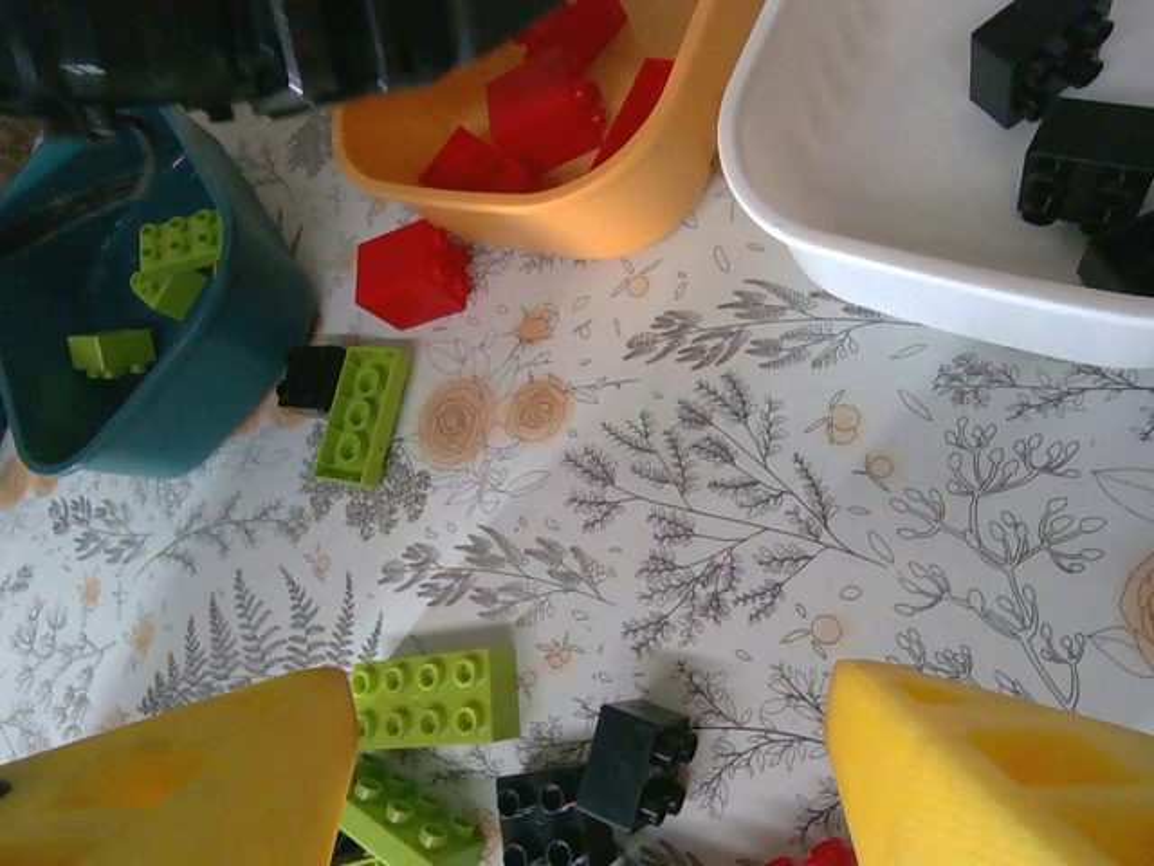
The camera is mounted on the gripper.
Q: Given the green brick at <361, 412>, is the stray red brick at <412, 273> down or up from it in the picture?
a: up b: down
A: a
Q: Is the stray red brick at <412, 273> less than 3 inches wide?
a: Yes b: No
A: a
